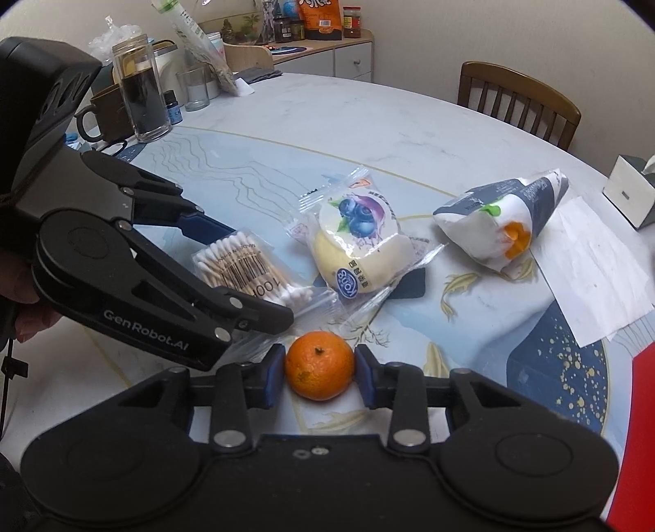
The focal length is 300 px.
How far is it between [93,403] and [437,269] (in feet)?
0.88

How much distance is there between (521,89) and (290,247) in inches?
41.59

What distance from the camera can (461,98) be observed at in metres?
0.89

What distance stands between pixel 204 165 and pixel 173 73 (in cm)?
28.5

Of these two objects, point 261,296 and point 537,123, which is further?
point 537,123

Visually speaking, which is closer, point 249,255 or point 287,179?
point 249,255

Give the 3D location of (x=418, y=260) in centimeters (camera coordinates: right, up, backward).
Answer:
(6.5, 1.2, -19.5)

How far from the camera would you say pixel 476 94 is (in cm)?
85.6

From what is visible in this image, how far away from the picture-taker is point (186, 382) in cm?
8.4

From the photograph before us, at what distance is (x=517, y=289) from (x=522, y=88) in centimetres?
98.4

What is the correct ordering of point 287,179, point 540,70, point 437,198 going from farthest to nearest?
point 540,70
point 287,179
point 437,198

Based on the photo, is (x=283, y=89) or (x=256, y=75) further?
(x=256, y=75)

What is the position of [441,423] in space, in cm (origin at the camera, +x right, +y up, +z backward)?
(6.2, -7.5, -13.7)

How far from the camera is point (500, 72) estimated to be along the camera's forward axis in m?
0.72

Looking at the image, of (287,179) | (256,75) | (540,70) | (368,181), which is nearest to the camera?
(368,181)

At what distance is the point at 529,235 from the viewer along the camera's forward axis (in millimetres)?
176

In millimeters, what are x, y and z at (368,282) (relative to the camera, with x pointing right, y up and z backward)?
(28, -2, -180)

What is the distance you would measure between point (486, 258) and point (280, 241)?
0.517ft

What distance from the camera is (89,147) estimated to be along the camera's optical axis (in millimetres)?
384

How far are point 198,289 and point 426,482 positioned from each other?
109 millimetres

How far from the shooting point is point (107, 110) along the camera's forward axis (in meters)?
0.37

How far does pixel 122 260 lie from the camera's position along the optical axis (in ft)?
0.32

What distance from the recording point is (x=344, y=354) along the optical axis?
13.4cm
